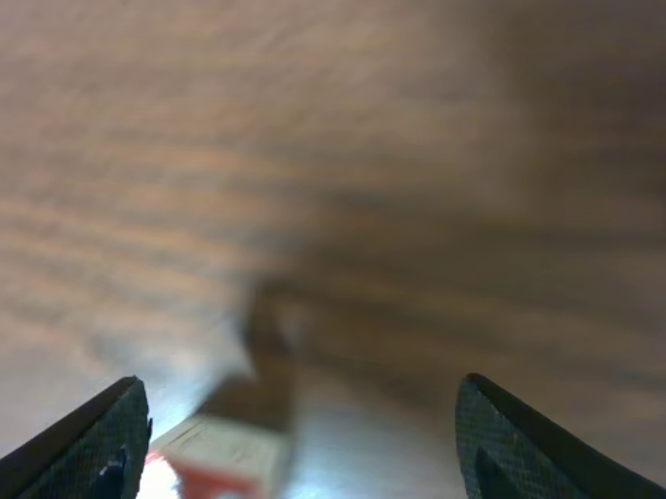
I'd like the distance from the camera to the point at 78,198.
14.1 centimetres
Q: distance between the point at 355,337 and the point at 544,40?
10.2 centimetres
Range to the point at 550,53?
13.5 centimetres
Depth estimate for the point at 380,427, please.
12.7 centimetres
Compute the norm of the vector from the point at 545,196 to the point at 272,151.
8.0 centimetres
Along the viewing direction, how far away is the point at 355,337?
13.0 centimetres
